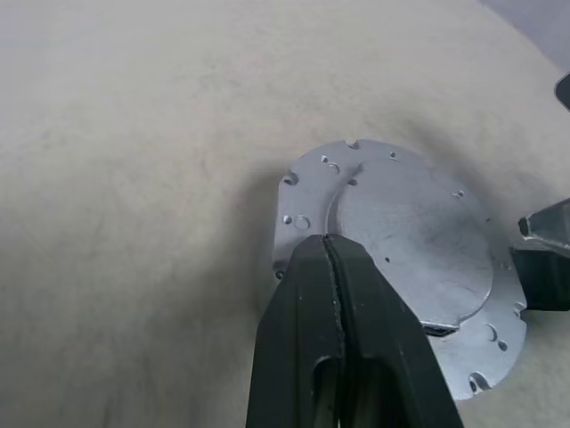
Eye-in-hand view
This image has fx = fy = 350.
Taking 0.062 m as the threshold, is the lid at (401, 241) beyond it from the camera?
yep
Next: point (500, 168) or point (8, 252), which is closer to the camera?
point (8, 252)
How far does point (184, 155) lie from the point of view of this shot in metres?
0.142 m
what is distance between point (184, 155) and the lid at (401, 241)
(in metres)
0.090 m
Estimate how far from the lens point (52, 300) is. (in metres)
0.099 m
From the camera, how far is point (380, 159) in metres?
0.140 m
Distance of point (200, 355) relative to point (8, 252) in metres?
0.064 m
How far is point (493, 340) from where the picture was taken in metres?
0.110 m
